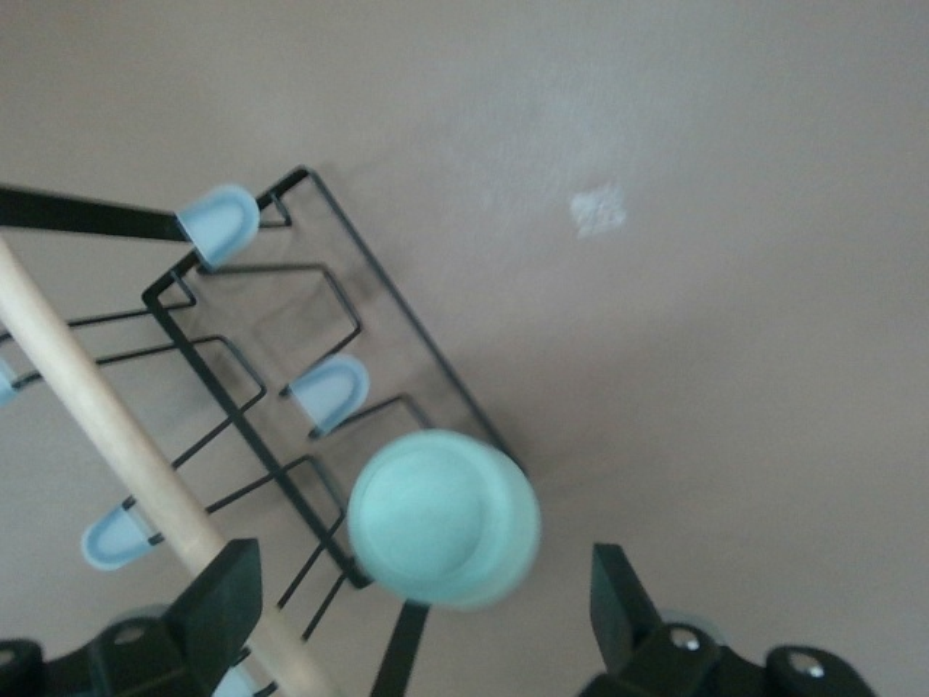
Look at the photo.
Q: Any idea how wide the green cup is (cm)?
A: Measured across, the green cup comes to 7.5cm.
Q: Could you estimate how far the green cup is from the camera (cm)?
A: The distance from the camera to the green cup is 19.7cm.
